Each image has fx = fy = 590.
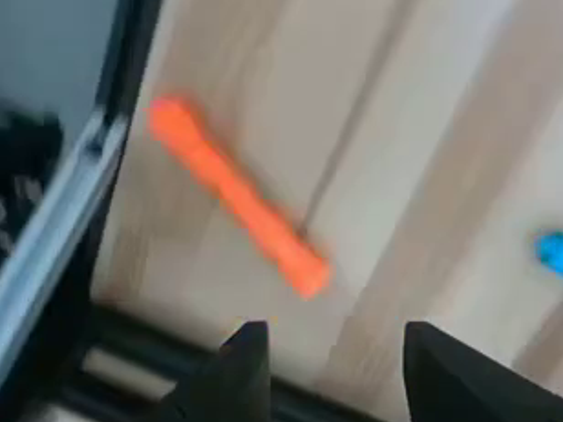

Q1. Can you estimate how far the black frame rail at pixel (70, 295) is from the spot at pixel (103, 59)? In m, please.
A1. 0.133

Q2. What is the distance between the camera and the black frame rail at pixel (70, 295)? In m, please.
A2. 0.330

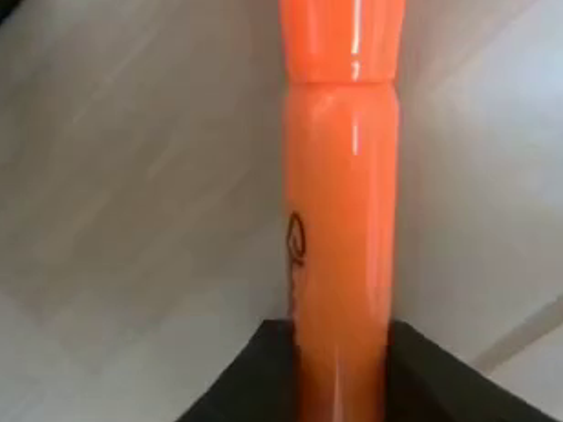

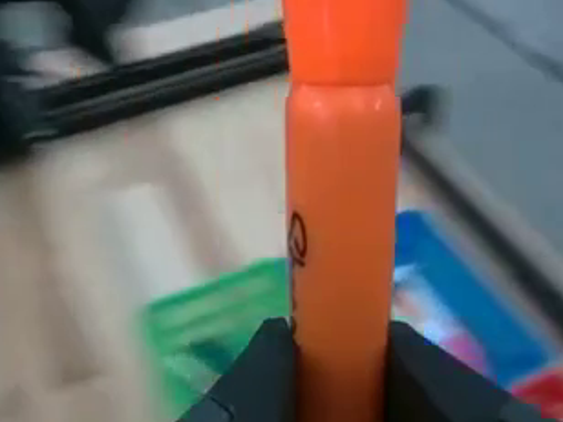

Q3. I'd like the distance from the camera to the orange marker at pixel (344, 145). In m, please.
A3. 0.082

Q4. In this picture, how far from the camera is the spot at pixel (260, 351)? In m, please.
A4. 0.090

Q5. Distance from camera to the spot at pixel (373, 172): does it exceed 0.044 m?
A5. Yes.

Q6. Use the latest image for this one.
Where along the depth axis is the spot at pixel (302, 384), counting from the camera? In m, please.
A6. 0.090

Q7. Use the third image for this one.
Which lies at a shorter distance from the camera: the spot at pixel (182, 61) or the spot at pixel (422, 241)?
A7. spot at pixel (422, 241)

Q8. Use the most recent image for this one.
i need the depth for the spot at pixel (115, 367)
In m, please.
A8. 0.428

